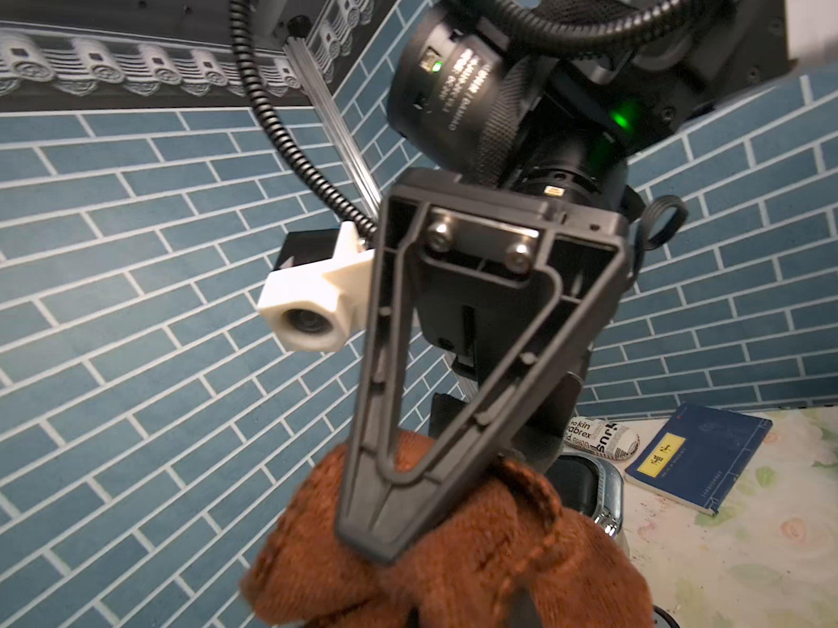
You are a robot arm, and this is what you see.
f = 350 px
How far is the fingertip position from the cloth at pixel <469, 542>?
1.9 cm
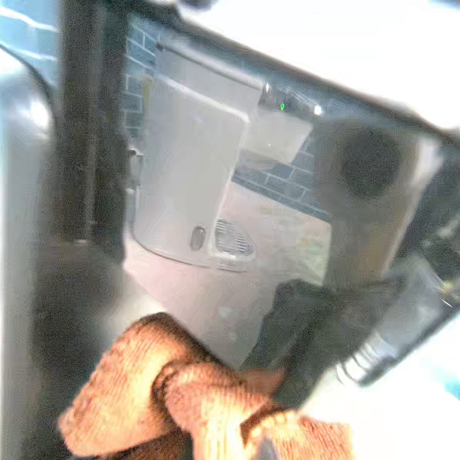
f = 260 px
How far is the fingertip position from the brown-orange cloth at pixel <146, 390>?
3.6 cm
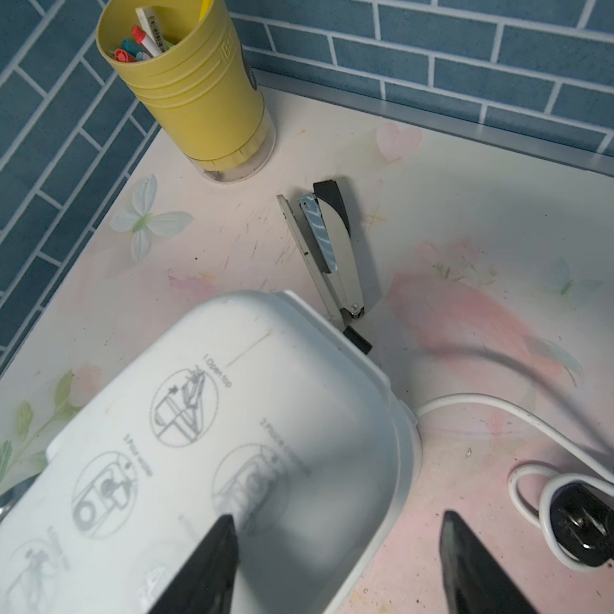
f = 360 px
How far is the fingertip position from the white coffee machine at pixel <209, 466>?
3.9 cm
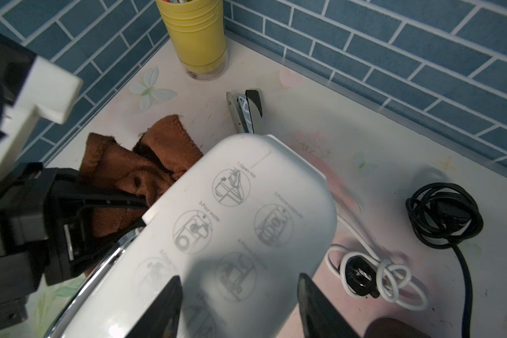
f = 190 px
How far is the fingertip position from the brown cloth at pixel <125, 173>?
10.2 cm
